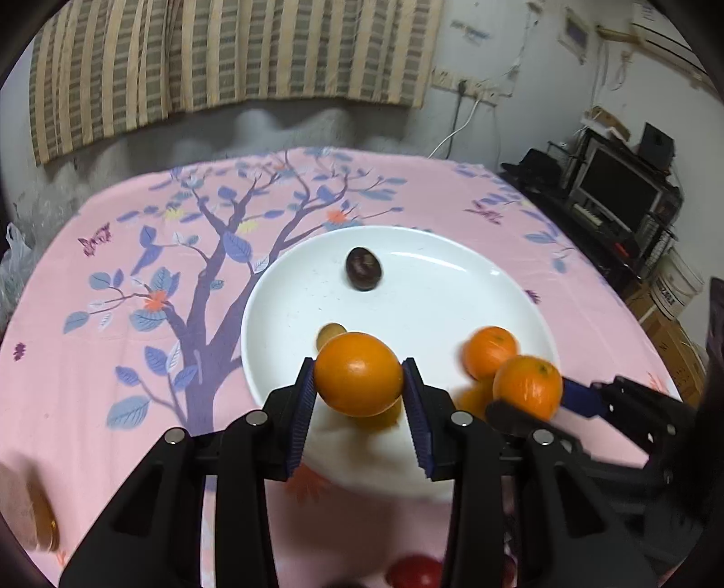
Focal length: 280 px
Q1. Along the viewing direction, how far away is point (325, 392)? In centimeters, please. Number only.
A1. 10.6

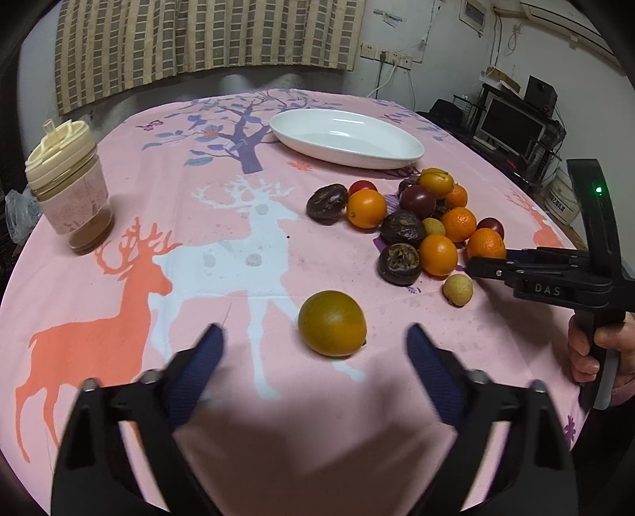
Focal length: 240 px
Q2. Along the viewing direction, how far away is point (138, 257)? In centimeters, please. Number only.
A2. 16.9

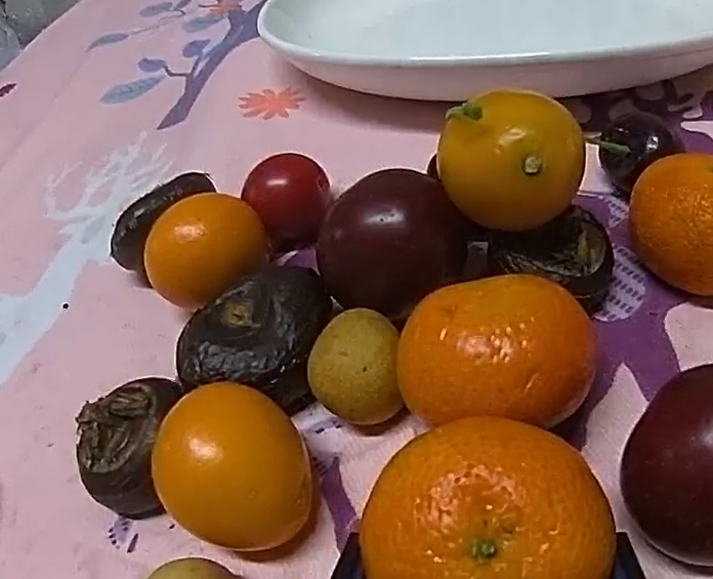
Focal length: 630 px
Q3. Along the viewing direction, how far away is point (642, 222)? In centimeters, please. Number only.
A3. 15.2

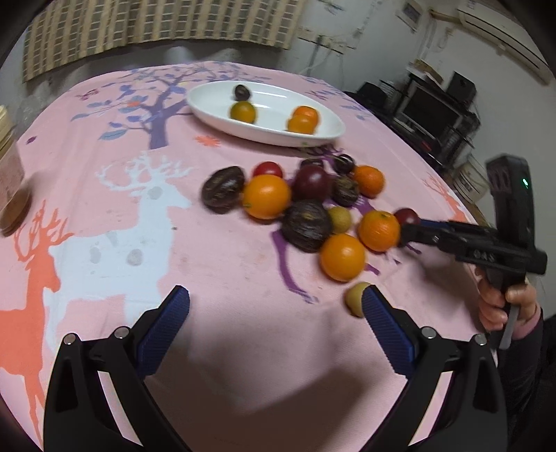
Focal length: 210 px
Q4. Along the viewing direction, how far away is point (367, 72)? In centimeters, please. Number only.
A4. 109.4

